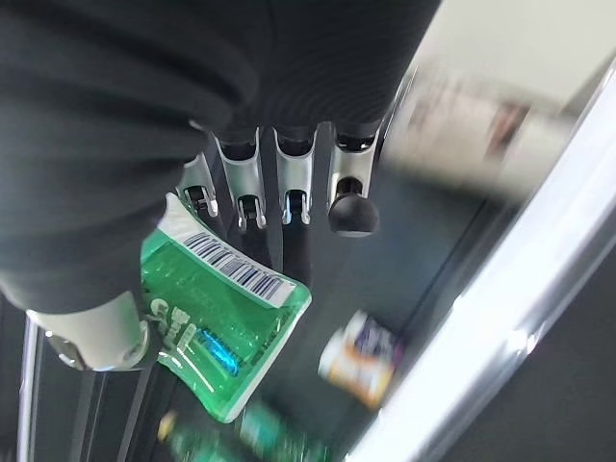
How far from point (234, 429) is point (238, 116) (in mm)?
514

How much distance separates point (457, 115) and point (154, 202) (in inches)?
10.79

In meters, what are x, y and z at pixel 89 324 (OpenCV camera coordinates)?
(-0.043, 0.016, 0.065)

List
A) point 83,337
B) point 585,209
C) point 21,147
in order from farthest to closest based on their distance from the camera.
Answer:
1. point 585,209
2. point 83,337
3. point 21,147

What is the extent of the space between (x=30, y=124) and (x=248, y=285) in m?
0.072

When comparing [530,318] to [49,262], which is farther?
[530,318]

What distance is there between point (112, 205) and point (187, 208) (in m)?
0.071

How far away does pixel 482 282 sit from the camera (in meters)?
0.208

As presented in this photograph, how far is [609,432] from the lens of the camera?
36.4cm

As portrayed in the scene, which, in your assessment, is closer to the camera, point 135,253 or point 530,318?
point 135,253

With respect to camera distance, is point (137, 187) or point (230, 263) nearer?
point (137, 187)

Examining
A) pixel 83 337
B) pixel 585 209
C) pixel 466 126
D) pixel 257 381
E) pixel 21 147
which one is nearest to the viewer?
pixel 21 147

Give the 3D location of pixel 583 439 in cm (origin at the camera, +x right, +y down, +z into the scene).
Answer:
(36.6, 24.2, 38.0)

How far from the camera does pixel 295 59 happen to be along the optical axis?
0.199 ft

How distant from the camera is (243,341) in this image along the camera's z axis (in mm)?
97

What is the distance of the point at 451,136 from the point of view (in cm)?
26.2

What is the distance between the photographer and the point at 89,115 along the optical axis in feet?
0.155

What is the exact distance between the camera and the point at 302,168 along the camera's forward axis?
0.420ft

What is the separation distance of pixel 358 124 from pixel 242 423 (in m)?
0.516

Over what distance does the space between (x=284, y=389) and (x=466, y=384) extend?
35.5cm

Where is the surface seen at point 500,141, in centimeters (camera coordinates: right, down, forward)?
(16.8, -8.6, 24.8)

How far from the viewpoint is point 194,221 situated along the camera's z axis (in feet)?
0.403

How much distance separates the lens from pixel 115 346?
0.240 ft
